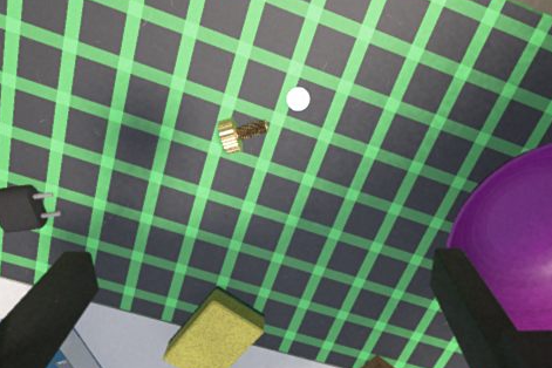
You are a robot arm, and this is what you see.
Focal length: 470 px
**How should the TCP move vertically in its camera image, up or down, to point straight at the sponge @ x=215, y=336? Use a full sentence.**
To face the sponge @ x=215, y=336 head-on, the arm should shift in its camera frame down.

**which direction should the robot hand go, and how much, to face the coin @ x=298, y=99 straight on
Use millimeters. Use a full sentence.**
The horizontal and vertical correction to target the coin @ x=298, y=99 is 14 millimetres right and 4 millimetres up.

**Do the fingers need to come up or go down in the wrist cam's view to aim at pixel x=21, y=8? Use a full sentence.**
Pointing the TCP at pixel x=21, y=8 means moving it in the image up.

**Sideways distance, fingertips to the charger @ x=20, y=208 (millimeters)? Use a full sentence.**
Taken left-right from the claw, the charger @ x=20, y=208 is located 231 millimetres left.

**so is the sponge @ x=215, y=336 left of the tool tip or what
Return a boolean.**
True

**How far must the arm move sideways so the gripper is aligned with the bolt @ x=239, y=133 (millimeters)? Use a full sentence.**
Relative to the jaws, the side-to-side position of the bolt @ x=239, y=133 is 35 millimetres left.

